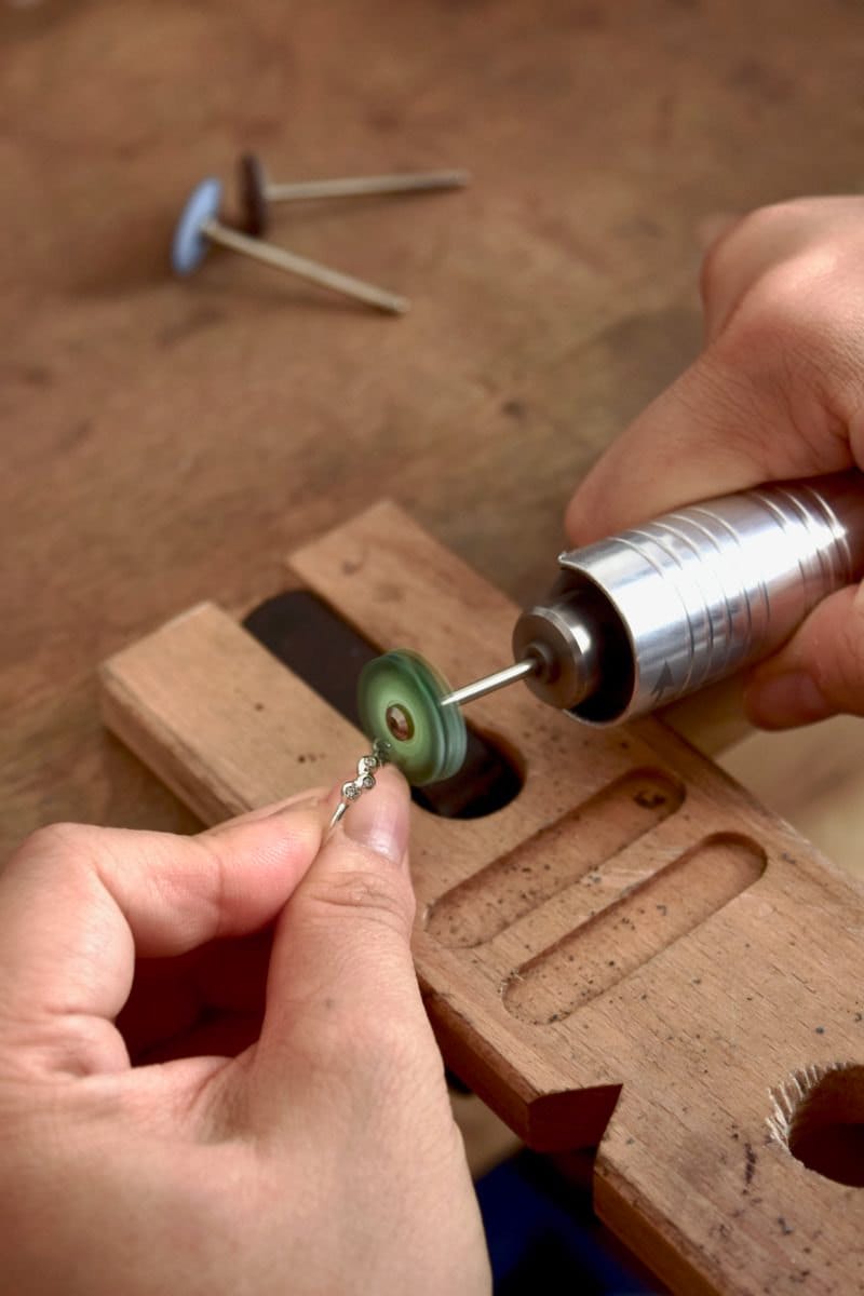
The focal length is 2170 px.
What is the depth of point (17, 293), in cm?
44.4
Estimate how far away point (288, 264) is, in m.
0.449
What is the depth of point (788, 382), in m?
0.346
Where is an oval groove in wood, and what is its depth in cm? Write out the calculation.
Location: (635, 928)
Endpoints: (511, 1011), (759, 845)
Span in pixels = √((759 - 511)² + (1011 - 845)²) = 298 px
Actual span ≈ 4.4 cm
Distance from the camera = focal length · actual span / span in pixels = 2170 · 4.4 / 298 = 32.0 cm
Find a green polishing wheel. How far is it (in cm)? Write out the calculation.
Location: (410, 715)
Endpoints: (378, 657), (446, 778)
Span in pixels = √((446 - 378)² + (778 - 657)²) = 139 px
Actual span ≈ 2.0 cm
Distance from the camera = focal length · actual span / span in pixels = 2170 · 2.0 / 139 = 31.2 cm
